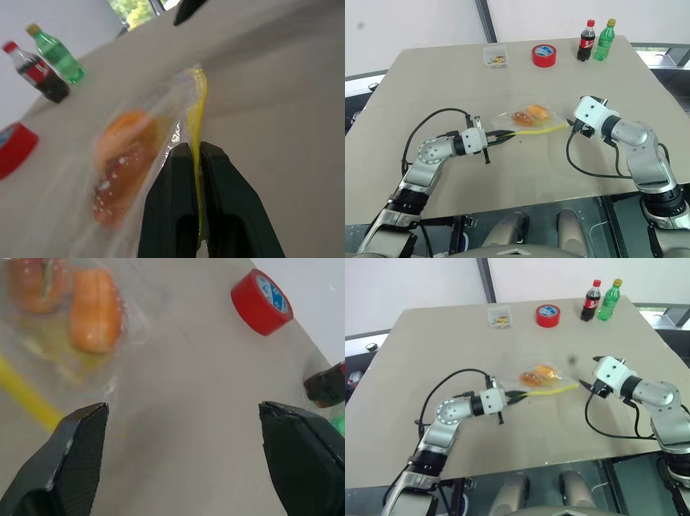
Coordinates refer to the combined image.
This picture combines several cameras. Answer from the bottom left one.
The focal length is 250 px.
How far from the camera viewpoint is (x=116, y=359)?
0.221m

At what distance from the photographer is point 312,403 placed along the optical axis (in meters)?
0.444

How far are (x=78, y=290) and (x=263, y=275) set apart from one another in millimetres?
372

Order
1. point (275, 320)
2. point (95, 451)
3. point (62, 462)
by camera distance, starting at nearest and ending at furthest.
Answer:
point (62, 462)
point (95, 451)
point (275, 320)

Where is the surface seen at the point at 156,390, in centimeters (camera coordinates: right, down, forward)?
(-1.5, 0.4, 23.3)

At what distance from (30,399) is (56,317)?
0.259 feet

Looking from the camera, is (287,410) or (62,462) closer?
(62,462)

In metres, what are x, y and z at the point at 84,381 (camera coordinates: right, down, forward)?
(-0.069, -0.004, 0.192)

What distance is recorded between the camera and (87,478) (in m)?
0.074

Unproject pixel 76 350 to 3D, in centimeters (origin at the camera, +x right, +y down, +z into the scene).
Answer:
(-7.9, -3.0, 20.1)

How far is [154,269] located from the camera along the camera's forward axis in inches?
12.96

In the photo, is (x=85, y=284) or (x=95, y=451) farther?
(x=85, y=284)

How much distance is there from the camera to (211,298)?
0.394 m

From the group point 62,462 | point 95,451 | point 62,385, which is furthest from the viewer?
point 62,385

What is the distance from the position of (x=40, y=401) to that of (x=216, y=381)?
7.76 inches

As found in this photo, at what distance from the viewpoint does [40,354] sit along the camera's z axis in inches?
7.08

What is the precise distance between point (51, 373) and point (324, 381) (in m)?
0.425

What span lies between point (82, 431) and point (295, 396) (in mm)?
412

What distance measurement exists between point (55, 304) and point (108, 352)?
6.1 centimetres

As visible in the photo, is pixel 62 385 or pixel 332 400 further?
pixel 332 400

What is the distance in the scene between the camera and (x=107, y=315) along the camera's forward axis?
0.198m

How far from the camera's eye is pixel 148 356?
24.7 centimetres

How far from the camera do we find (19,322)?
0.180m
